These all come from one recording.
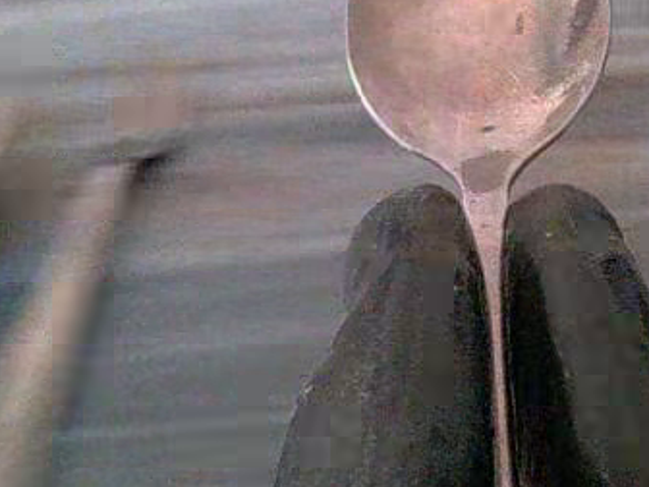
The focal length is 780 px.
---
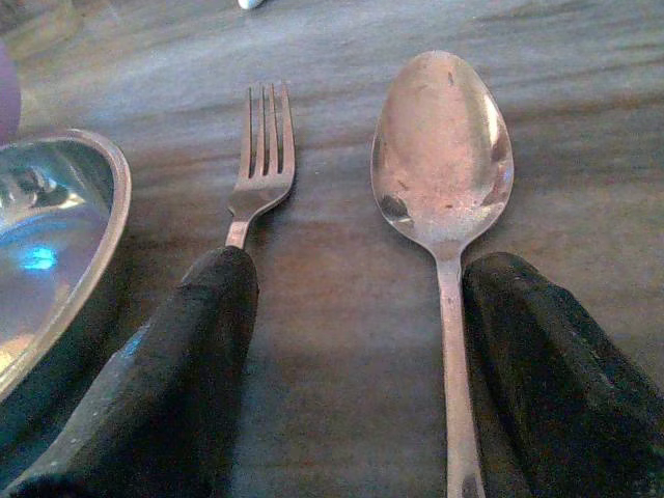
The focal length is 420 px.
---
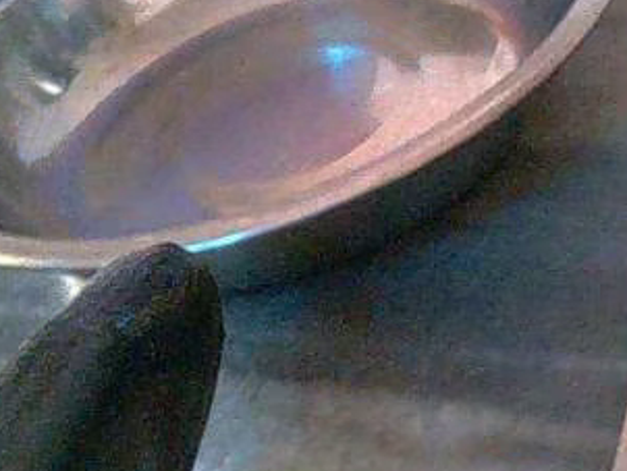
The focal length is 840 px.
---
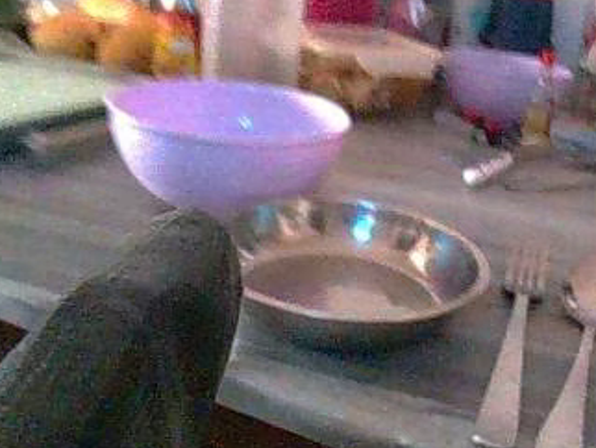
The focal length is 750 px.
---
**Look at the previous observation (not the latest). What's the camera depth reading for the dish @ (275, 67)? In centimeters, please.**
20.7

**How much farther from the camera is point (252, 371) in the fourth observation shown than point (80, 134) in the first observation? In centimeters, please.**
7.8

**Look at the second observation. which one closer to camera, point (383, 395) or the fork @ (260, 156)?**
point (383, 395)

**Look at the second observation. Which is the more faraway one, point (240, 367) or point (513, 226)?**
point (513, 226)

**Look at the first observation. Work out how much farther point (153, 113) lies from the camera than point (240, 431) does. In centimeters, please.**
10.7

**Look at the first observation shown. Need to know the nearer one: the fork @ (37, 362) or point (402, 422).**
point (402, 422)

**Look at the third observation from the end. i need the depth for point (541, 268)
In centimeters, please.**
10.3

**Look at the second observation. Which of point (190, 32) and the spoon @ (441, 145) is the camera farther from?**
point (190, 32)

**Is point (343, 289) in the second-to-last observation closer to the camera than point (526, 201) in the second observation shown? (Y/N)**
N

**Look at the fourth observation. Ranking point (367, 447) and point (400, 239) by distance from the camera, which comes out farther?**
point (400, 239)

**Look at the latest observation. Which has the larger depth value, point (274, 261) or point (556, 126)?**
point (556, 126)

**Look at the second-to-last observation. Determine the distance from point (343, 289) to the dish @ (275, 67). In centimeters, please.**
7.9

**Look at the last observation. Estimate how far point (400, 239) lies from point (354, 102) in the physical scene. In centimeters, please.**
37.2

